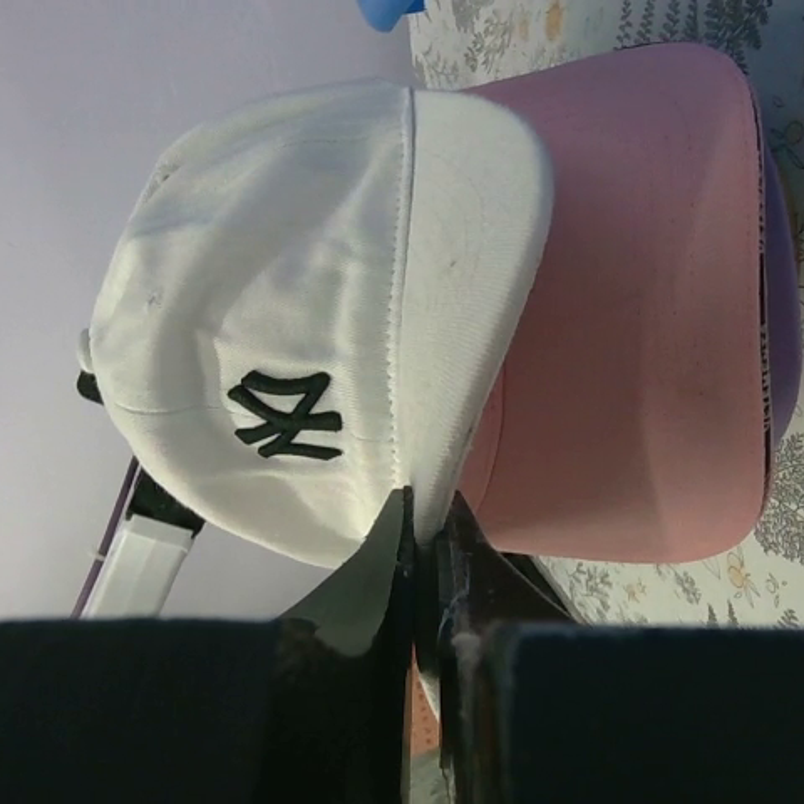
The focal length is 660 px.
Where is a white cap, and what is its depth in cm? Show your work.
Position in the image: (315, 292)
Edges: (226, 528), (390, 86)
Size in pixels = √((390 − 226)² + (528 − 86)²) = 471 px
Actual size ≈ 13.9 cm
Distance from the camera = focal length × actual size ÷ size in pixels = 660 × 13.9 ÷ 471 = 19.5 cm
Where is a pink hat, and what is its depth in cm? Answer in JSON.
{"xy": [623, 436], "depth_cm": 18.8}
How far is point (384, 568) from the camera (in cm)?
9.4
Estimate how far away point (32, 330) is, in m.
0.731
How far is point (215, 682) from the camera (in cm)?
3.2
